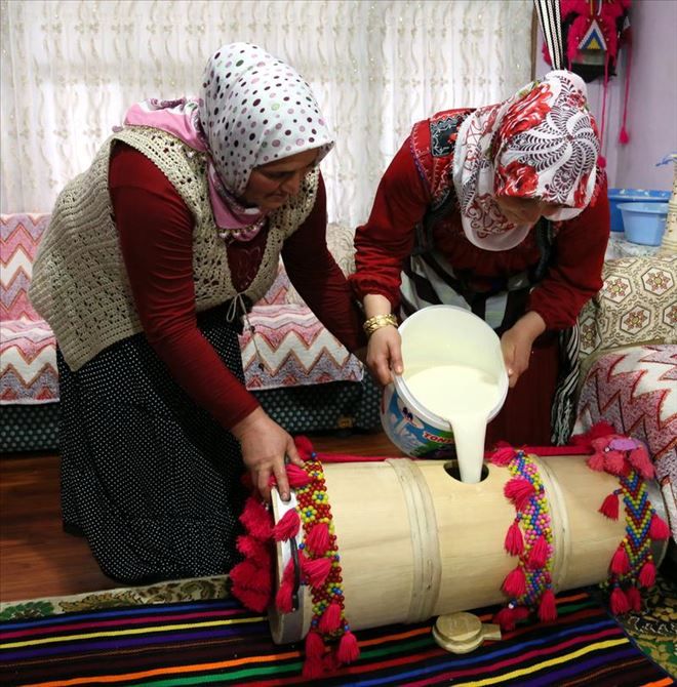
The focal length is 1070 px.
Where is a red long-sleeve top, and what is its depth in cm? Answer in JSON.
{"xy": [174, 287], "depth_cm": 211.1}
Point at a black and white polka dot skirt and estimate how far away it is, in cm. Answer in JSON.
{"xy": [150, 462], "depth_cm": 243.8}
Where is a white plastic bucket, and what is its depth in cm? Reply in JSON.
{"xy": [434, 352], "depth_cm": 245.8}
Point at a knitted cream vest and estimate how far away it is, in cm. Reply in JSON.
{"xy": [97, 256], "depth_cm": 224.1}
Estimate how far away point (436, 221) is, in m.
2.421
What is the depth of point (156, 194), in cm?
204.1
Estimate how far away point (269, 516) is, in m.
2.260
